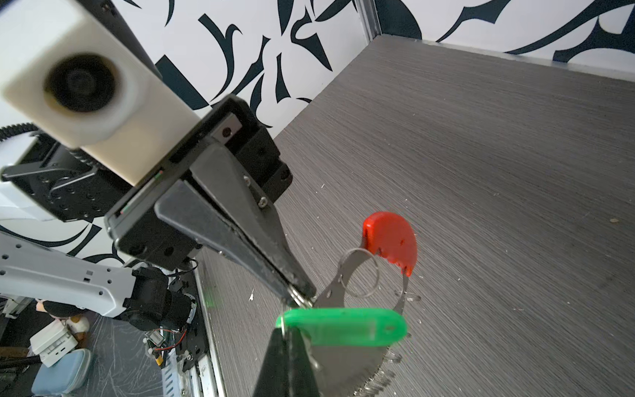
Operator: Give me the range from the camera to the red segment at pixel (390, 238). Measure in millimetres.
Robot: 147
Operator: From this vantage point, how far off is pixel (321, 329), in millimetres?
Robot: 92
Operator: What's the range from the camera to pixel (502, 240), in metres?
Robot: 0.341
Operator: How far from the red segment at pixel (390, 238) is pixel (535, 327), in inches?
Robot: 10.2
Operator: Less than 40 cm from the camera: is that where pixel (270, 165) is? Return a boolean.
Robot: True
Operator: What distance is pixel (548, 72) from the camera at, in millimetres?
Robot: 431
